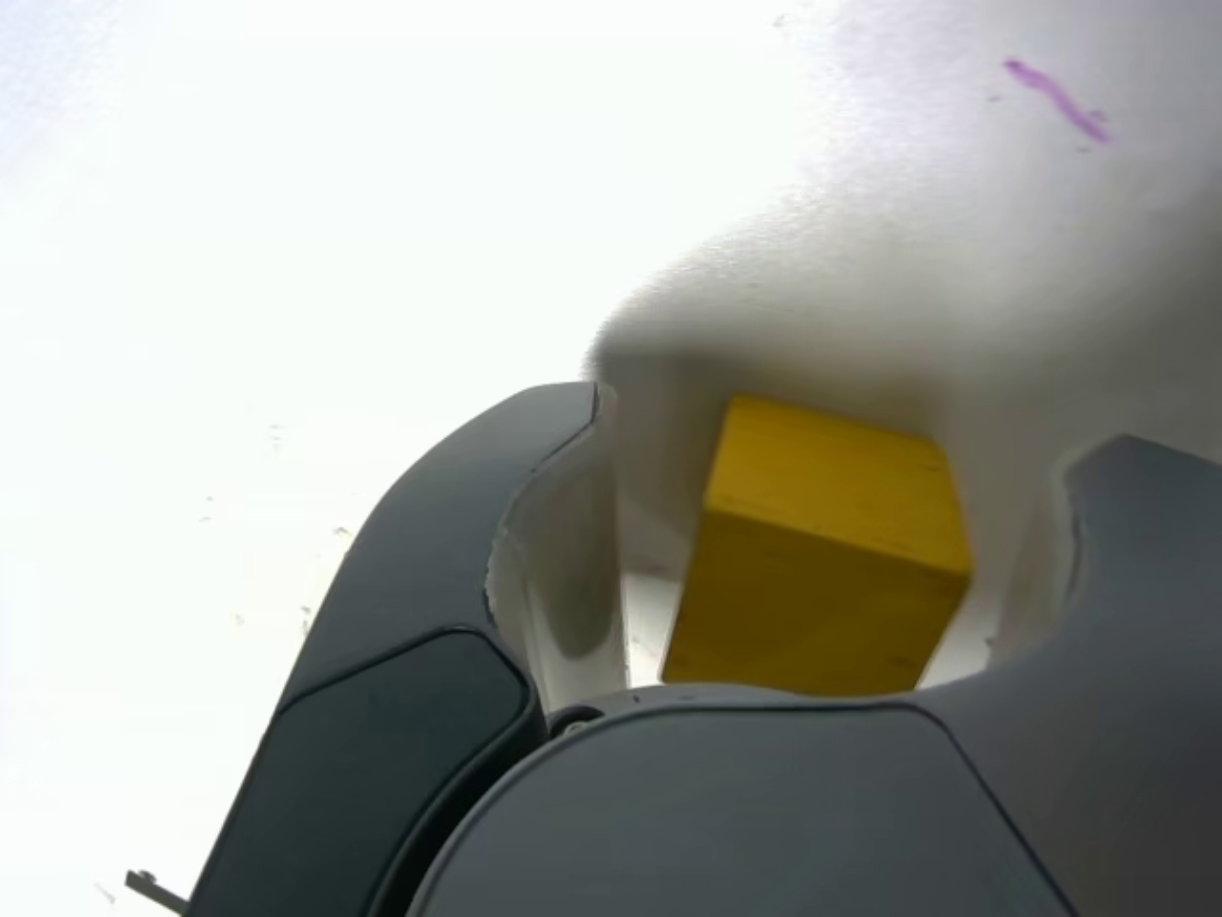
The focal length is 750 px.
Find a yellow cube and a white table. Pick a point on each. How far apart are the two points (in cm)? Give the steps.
Yellow cube: at (821, 554), depth ≈ 11.2 cm
White table: at (289, 287), depth ≈ 15.9 cm
Gap across the image ≈ 11.3 cm
Depth gap = 15.9 − 11.2 = 4.7 cm
Straight-line distance = √(gap across the image² + depth gap²) = √(11.3² + 4.7²) = 12.2 cm
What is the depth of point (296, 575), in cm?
20.6
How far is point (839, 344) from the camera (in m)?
0.13
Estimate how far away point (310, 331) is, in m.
0.16
